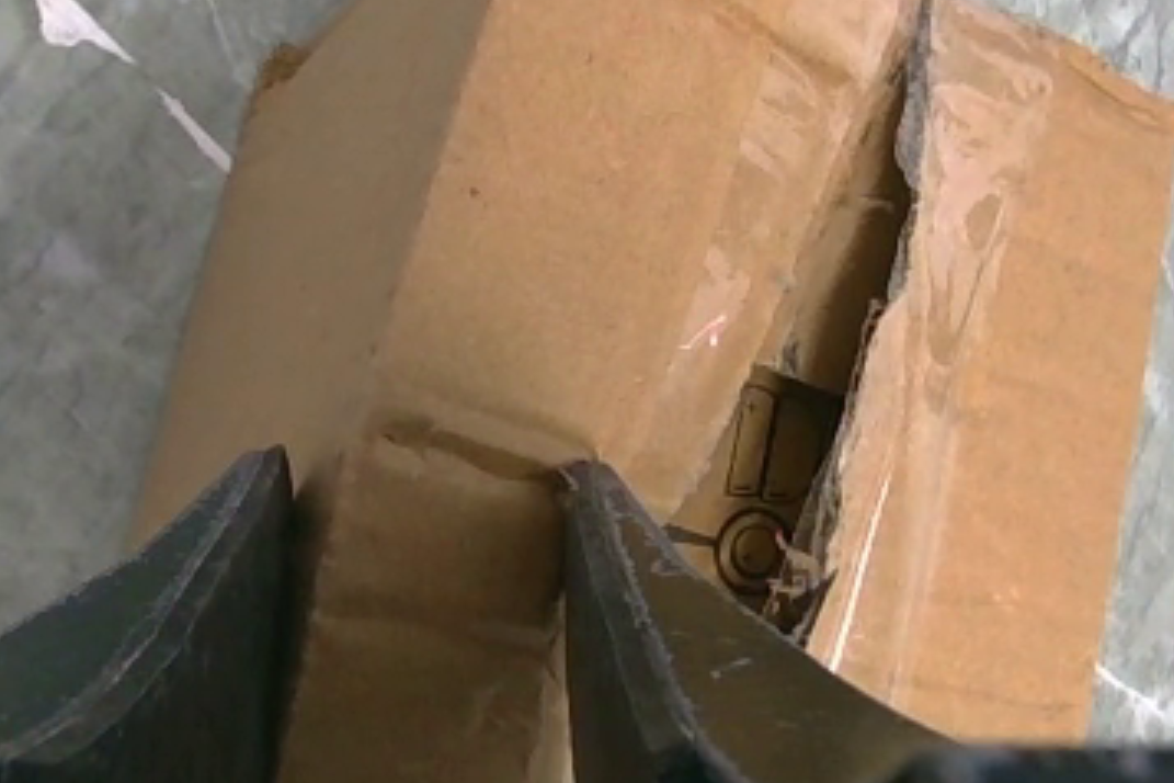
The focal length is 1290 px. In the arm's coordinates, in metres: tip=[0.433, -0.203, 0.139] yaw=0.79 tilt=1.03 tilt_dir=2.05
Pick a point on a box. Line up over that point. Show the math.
Box: at (570, 182)
Where the gripper would land: (431, 490)
Offset right in the image ≈ 0.011 m
Offset up in the image ≈ 0.035 m
Image right, in the arm's axes = (cos(yaw), sin(yaw)) = (cos(0.79), sin(0.79)) = (0.704, 0.710)
Image up, in the arm's axes = (-sin(yaw), cos(yaw)) = (-0.710, 0.704)
Move = offset right × image right + offset up × image up = 0.011 × (0.704, 0.710) + 0.035 × (-0.710, 0.704) = (-0.017, 0.032) m
New position = tip + move = (0.433, -0.203) + (-0.017, 0.032) = (0.416, -0.171) m
Length of the move = √((-0.017)² + 0.032²) = 0.036 m
Lined up before the move (within 0.02 m)? 0.036 ≥ 0.02, so no
